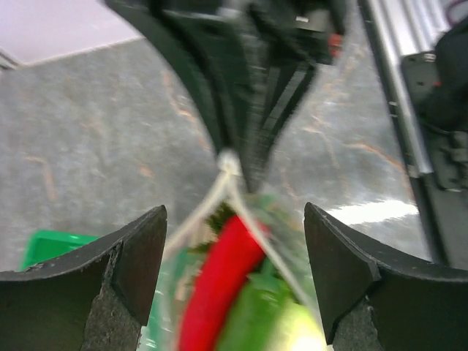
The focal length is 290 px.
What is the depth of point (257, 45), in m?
0.088
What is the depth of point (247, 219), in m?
0.167
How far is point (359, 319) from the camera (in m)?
0.081
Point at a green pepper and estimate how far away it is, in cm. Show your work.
Pixel: (262, 300)
Opposite edges: (235, 301), (276, 321)
Span in pixels = √((276 - 235)² + (321 - 301)²) = 46 px
Physical span ≈ 2.8 cm
Distance = focal length · physical span / span in pixels = 290 · 2.8 / 46 = 17.7 cm
